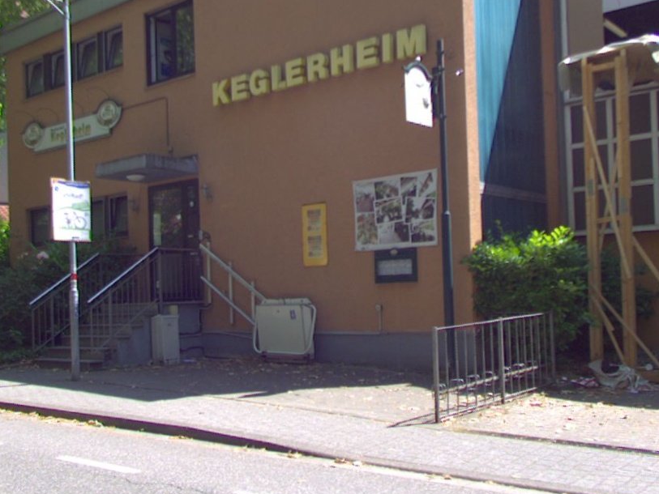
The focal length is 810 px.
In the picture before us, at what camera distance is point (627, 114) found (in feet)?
38.1

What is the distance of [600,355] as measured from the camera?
1318cm

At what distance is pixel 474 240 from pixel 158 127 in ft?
23.5

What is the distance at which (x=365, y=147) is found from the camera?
41.8ft

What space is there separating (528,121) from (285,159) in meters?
4.33

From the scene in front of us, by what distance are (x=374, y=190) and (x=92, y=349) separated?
543cm

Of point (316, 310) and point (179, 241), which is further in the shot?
point (179, 241)

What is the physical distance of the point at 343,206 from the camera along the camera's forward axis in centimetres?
1293

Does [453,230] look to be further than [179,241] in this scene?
No

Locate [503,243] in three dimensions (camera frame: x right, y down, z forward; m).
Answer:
(2.61, -0.05, 12.45)

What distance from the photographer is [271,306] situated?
13796 mm

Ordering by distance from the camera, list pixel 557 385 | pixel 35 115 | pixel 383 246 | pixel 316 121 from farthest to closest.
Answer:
1. pixel 35 115
2. pixel 316 121
3. pixel 383 246
4. pixel 557 385

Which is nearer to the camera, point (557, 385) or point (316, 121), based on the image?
point (557, 385)

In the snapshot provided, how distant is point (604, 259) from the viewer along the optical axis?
13831 millimetres

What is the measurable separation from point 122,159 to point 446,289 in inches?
316

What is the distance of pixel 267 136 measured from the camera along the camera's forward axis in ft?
45.9

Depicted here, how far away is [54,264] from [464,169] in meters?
7.98

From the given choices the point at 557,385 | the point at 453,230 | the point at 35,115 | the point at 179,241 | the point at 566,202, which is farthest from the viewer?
the point at 35,115

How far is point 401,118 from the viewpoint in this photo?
12288mm

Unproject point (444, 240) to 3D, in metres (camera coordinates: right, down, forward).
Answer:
(1.64, -0.09, 11.79)

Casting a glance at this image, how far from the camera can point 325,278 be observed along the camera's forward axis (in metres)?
13.1

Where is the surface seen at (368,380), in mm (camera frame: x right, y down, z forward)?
(566, 1950, 12137)

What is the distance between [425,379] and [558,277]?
236 centimetres
